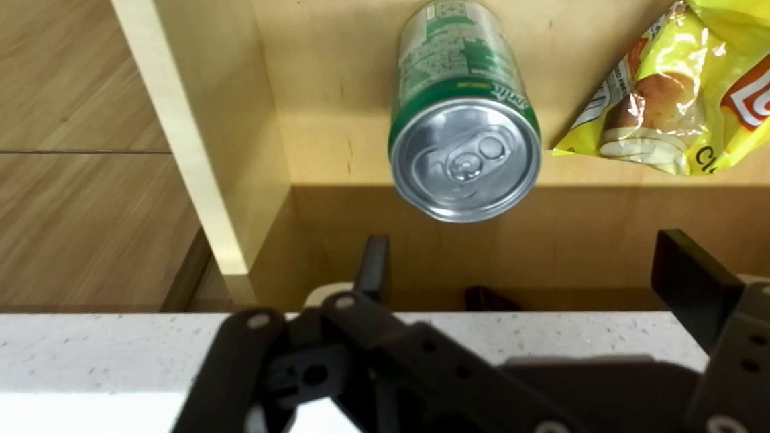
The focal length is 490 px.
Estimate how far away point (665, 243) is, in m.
0.153
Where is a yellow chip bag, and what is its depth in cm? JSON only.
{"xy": [681, 112], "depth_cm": 22.4}
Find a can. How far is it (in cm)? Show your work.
Location: (463, 146)
Edge pixels: (393, 109), (532, 109)
Size in pixels = 532 - 393 = 139 px
Real size: about 4.9 cm
Depth = focal length * real size / size in pixels = 490 * 4.9 / 139 = 17.3 cm
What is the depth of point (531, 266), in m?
0.355
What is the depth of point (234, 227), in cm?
23.1
